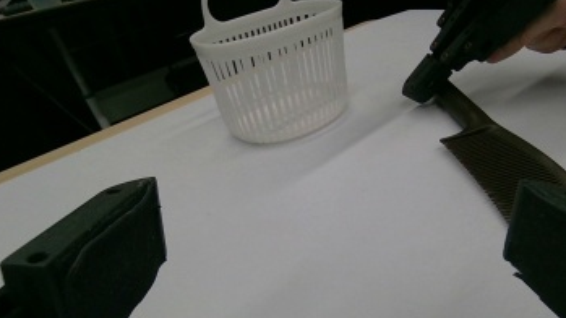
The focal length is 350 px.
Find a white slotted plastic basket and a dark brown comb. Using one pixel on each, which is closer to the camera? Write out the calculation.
White slotted plastic basket: at (270, 52), depth ≈ 27.7 cm
Dark brown comb: at (500, 158), depth ≈ 24.0 cm
Comparison: 24.0 < 27.7
Closer: dark brown comb
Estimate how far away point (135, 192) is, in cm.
8.0
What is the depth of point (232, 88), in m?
0.30
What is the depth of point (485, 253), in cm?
18.8
